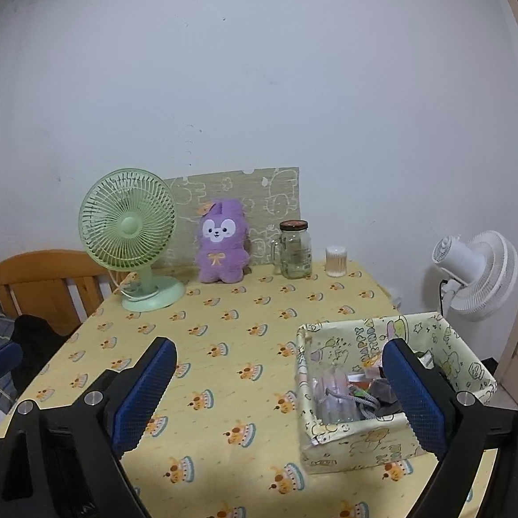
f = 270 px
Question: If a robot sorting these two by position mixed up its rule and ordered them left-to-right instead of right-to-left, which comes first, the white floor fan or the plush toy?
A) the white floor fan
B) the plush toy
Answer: B)

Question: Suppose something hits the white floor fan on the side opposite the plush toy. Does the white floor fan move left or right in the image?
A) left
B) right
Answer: A)

